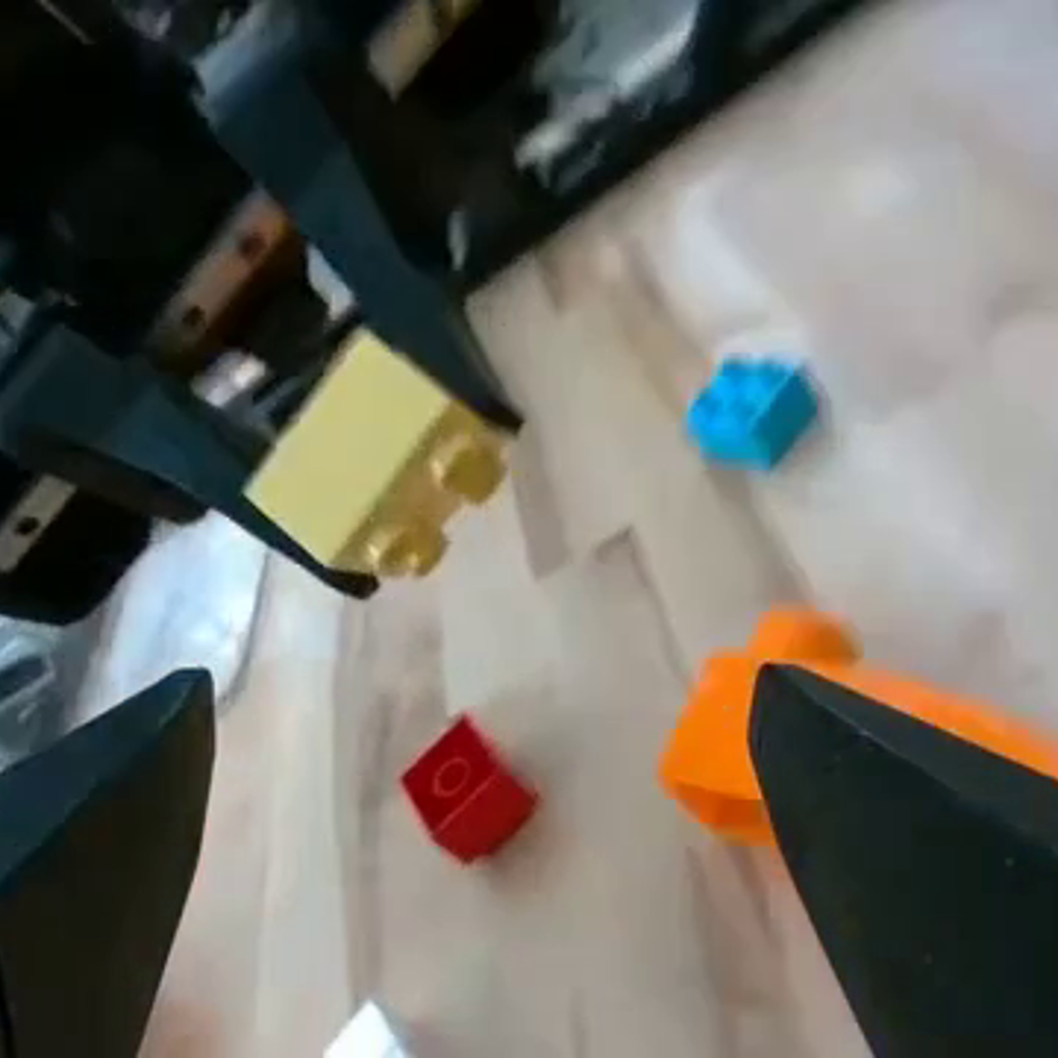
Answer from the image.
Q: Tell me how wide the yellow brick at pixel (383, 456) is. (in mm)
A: 28 mm
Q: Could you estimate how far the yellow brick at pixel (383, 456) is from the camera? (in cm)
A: 14.3 cm
